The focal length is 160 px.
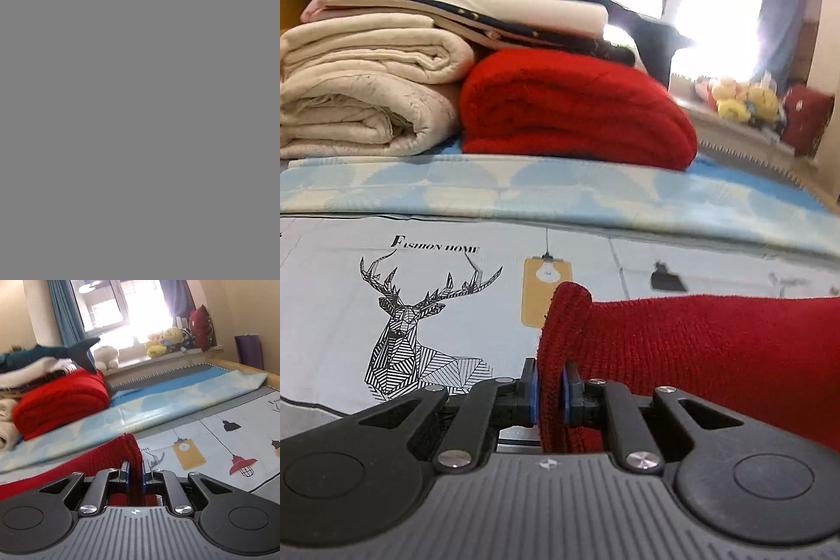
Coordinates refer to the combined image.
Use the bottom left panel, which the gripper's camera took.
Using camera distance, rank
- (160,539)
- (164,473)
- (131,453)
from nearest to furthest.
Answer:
(160,539), (164,473), (131,453)

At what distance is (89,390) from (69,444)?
0.292 metres

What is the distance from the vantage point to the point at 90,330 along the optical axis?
1.796m

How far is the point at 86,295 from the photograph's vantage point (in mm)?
1577

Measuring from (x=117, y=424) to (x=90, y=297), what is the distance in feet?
6.478

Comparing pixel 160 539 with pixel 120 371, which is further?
pixel 120 371

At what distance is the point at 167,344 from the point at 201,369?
0.376 metres

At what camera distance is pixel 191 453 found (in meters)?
0.396

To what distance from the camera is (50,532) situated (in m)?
0.038

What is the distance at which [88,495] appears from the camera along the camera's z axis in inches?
2.55

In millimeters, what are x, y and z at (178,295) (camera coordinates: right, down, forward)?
(434, -1367, 1348)

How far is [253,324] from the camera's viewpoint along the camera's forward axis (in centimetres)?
82.2

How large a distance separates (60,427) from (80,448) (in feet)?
1.038

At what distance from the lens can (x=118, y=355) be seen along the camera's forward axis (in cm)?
127.6

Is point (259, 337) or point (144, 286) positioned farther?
point (144, 286)

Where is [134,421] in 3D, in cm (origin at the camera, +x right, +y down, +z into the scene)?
(-2.3, 0.7, 62.0)

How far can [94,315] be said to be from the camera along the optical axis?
5.656 ft
